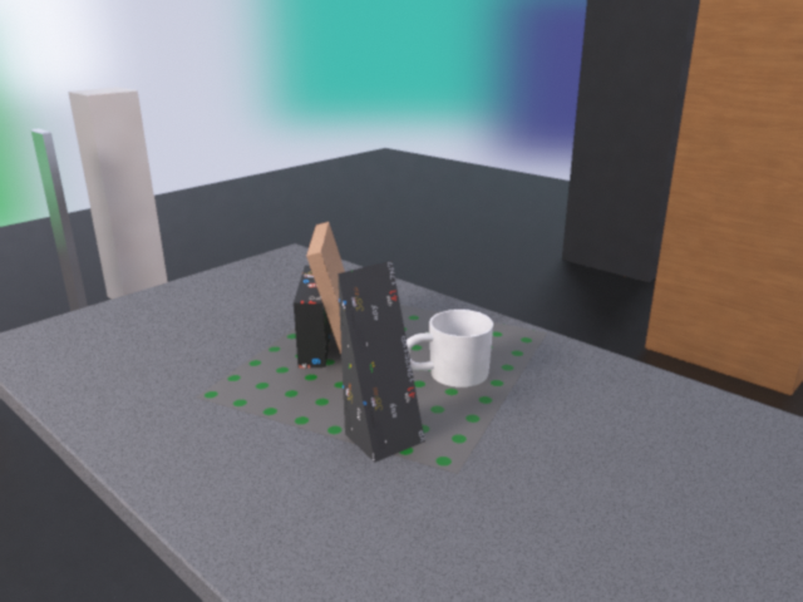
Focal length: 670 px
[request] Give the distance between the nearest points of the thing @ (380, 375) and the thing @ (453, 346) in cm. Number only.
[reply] 7.0
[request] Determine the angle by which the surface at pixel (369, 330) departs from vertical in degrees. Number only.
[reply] 18
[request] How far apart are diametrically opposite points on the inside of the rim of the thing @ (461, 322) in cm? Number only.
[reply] 7.2
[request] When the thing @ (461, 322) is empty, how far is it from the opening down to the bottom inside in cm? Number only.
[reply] 6.4
